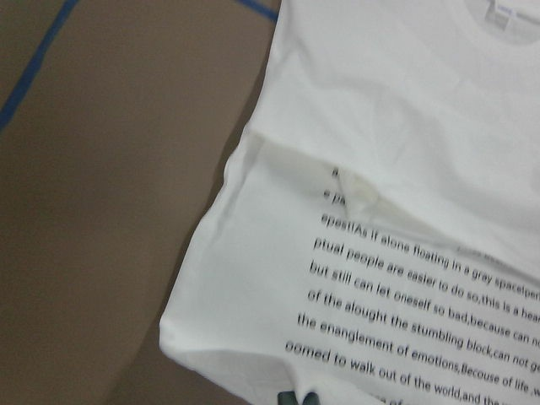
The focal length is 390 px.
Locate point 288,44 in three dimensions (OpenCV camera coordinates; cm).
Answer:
(1.6, -14.8, 36.2)

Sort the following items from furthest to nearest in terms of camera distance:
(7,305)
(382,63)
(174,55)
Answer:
(382,63)
(174,55)
(7,305)

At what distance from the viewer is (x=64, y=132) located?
1.014 feet

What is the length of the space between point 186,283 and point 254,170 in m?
0.108

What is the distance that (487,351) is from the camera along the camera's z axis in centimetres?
29.6

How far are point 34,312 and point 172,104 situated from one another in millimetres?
193

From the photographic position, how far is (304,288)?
292mm

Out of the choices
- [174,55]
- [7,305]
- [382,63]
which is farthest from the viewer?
[382,63]

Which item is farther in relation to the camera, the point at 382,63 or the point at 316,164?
the point at 382,63

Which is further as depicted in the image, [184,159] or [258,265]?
[184,159]

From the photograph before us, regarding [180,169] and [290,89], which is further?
[290,89]

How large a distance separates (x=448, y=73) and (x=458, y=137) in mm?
82

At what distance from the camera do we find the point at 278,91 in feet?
1.154

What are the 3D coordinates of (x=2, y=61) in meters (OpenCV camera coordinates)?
(-0.210, -0.113, 0.305)

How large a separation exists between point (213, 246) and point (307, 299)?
8.3cm

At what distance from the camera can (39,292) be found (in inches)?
11.38

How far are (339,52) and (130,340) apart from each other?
0.304m

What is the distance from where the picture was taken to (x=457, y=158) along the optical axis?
339 millimetres

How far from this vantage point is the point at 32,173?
0.982 ft

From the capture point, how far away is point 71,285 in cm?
29.4

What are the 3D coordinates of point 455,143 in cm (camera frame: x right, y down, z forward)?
(16.1, -5.4, 34.2)

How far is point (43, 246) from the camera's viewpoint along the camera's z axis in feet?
0.969

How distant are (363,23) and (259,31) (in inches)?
3.96
